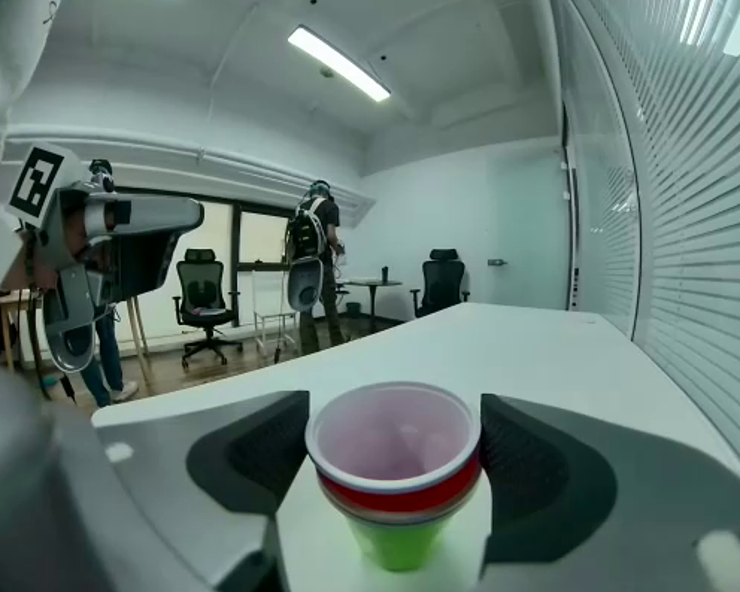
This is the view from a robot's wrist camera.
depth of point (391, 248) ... 356 cm.
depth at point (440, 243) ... 296 cm.
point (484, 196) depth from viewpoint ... 249 cm.
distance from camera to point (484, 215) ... 251 cm.
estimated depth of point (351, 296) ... 433 cm.
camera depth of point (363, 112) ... 308 cm.
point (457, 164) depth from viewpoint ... 269 cm.
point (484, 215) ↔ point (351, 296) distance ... 274 cm.
